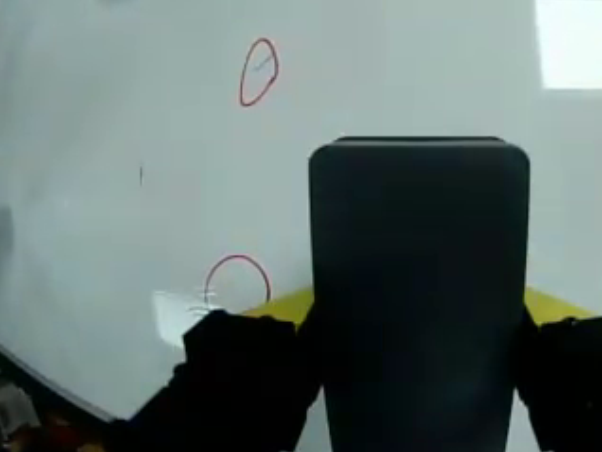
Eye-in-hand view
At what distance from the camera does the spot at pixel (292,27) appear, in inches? Maybe 9.5 inches.
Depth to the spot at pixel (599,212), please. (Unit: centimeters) I'd say 18.3 centimeters.
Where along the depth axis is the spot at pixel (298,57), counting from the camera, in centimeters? About 24.1 centimeters.
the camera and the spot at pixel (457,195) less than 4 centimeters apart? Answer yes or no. No.
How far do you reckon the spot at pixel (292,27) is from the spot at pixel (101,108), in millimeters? About 187 millimeters.
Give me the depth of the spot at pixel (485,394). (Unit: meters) That's 0.090 meters.
